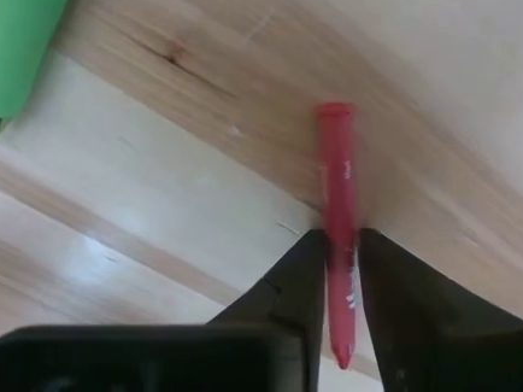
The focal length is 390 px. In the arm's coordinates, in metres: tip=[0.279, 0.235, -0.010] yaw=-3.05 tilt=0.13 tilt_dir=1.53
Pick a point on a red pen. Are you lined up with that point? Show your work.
Red pen: at (338, 275)
Where the gripper would land: (342, 244)
Gap right in the image ≈ -0.001 m
Gap up in the image ≈ -0.008 m
Image right, in the arm's axes = (cos(yaw), sin(yaw)) = (cos(-3.05), sin(-3.05)) = (-0.996, -0.091)
Image up, in the arm's axes = (-sin(yaw), cos(yaw)) = (0.091, -0.996)
Move = gap right × image right + gap up × image up = -0.001 × (-0.996, -0.091) + (-0.008) × (0.091, -0.996) = (0.000, 0.008) m
Goal = tip + move = (0.279, 0.235) + (0.000, 0.008) = (0.279, 0.243) m
Distance to move = √(0.000² + 0.008²) = 0.008 m
Lined up (within 0.02 m)? 0.008 < 0.02, so yes
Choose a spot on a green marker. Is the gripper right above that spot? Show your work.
Green marker: at (22, 12)
Where the gripper would land: (342, 244)
Gap right in the image ≈ -0.068 m
Gap up in the image ≈ 0.060 m
Image right, in the arm's axes = (cos(yaw), sin(yaw)) = (cos(-3.05), sin(-3.05)) = (-0.996, -0.091)
Image up, in the arm's axes = (-sin(yaw), cos(yaw)) = (0.091, -0.996)
Move = gap right × image right + gap up × image up = -0.068 × (-0.996, -0.091) + 0.060 × (0.091, -0.996) = (0.073, -0.054) m
Goal = tip + move = (0.279, 0.235) + (0.073, -0.054) = (0.352, 0.181) m
Distance to move = √(0.073² + (-0.054)²) = 0.091 m
Lined up (within 0.02 m)? 0.091 ≥ 0.02, so no
